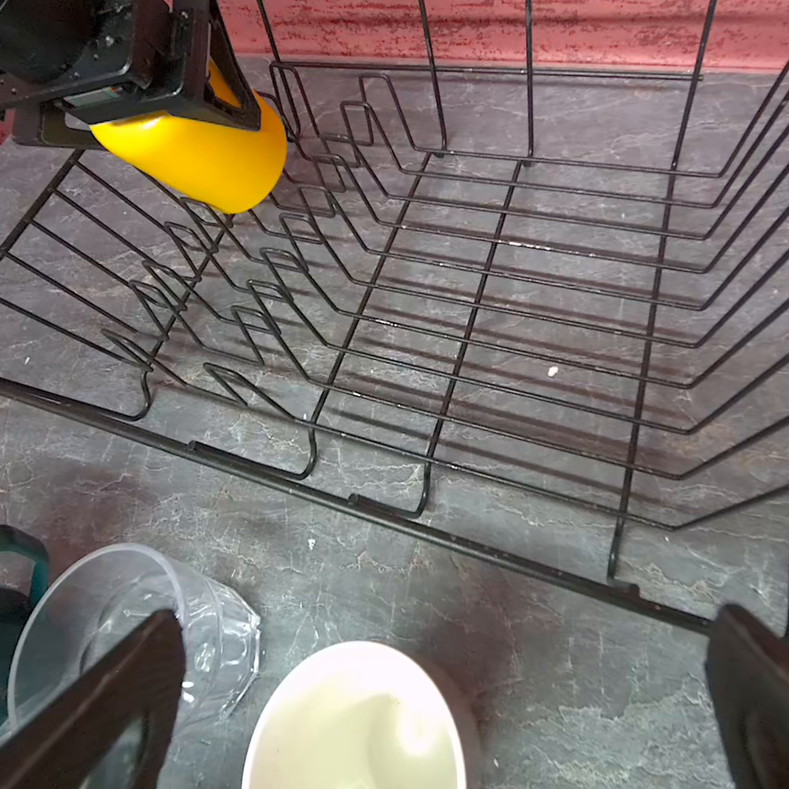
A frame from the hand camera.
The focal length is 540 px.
Which of left or right would make the claim 'the grey mug @ x=352, y=731 isn't on the gripper's ___' the truth, judging by the camera view?
Right
After a quarter turn counterclockwise, is the yellow mug @ x=198, y=155 above or below the grey mug @ x=352, y=731?
Below
Where would you grab the yellow mug @ x=198, y=155, its left or right side, to pull it out toward the nearest side edge of the image?
Left
Does a band rising from the image's bottom edge touch the yellow mug @ x=198, y=155 before it touches the grey mug @ x=352, y=731?
No
If the gripper ignored the item closer to the image's top edge, which of the yellow mug @ x=198, y=155 or the grey mug @ x=352, y=731 would it pick?
The grey mug
